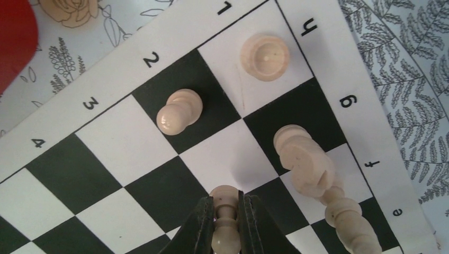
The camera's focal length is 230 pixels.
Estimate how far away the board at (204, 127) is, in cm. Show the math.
Actual size ≈ 18.0 cm
Opposite edges: (16, 127), (388, 127)
Size in the image = 388 − 16 = 372 px
Depth = focal length × actual size / size in the image = 230 × 18.0 / 372 = 11.1 cm
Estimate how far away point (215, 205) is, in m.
0.091
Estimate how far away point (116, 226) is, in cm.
13.1
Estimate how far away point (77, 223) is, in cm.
13.1
